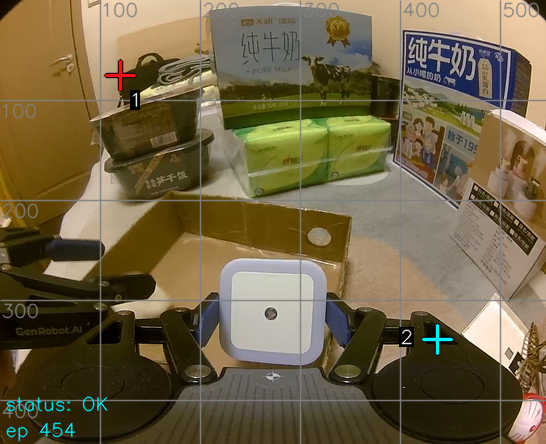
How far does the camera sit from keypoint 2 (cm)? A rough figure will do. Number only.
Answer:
7
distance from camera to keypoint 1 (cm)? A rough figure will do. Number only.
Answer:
101
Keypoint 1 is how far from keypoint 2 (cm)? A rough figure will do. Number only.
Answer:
159
